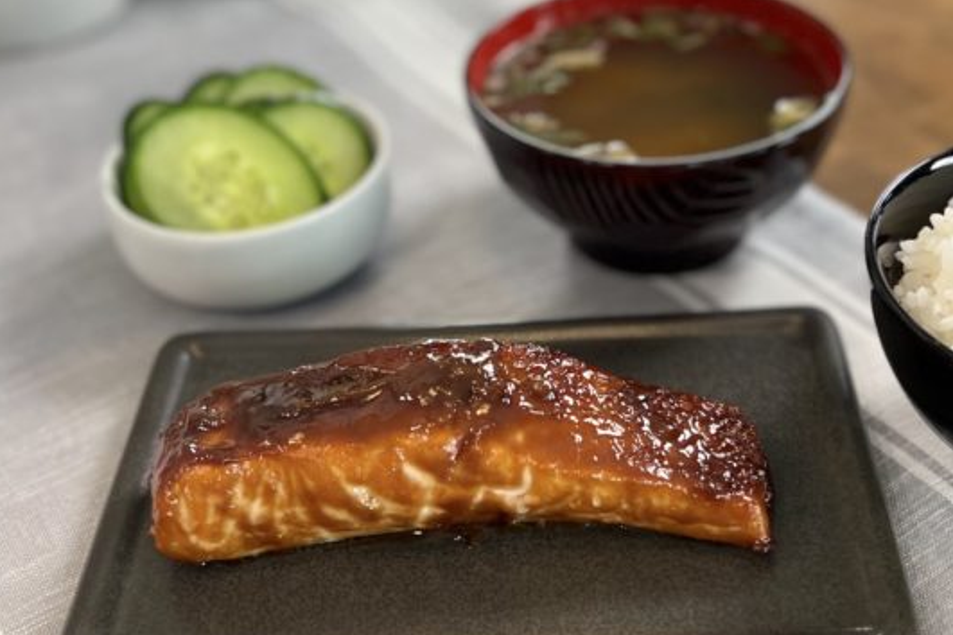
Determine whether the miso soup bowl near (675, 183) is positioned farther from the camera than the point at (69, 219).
no
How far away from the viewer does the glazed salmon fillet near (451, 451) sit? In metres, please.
0.517 metres
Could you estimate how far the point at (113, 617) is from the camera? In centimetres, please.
51.3 centimetres
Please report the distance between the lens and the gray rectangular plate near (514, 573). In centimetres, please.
51.8 centimetres
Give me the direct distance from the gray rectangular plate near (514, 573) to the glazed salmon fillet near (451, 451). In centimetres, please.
3.3 centimetres
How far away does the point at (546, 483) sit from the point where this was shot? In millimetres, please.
518 millimetres
